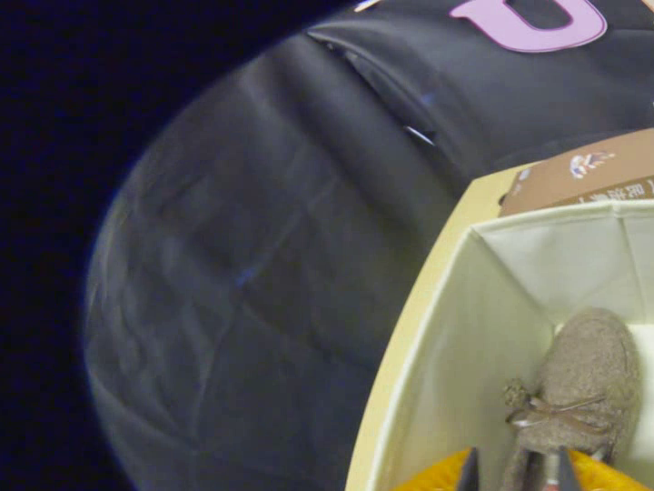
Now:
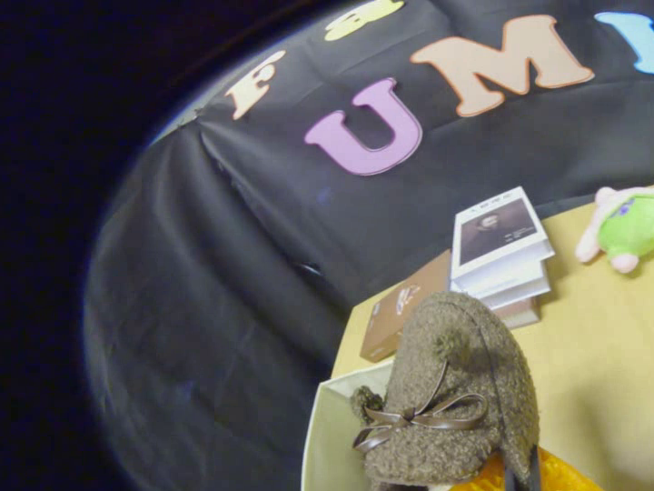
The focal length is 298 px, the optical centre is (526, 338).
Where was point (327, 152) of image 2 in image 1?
[478, 25]
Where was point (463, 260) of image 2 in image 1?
out of view
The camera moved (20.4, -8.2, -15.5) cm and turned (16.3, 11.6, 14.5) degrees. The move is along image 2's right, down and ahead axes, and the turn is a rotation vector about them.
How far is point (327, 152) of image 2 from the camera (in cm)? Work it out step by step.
Match in image 1: (478, 25)
Lens distortion: too large to triangulate
Depth by eye ≈ 52.7 cm
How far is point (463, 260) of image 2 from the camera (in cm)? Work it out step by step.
Match in image 1: out of view, so can't triangulate
Depth by eye ≈ 47.2 cm
